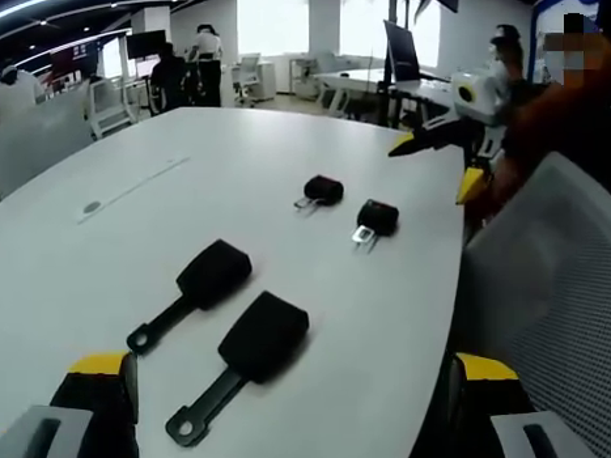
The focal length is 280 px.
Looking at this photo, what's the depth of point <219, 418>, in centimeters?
About 17.8 cm.
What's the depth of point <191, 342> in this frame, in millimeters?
It's roughly 234 mm from the lens.
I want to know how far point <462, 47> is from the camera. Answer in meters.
That's 2.789 m.
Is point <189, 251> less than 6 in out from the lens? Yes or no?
No
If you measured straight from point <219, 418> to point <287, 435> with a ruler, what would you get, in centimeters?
It comes to 5.6 cm.
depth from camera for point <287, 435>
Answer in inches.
It's 6.7 in away.
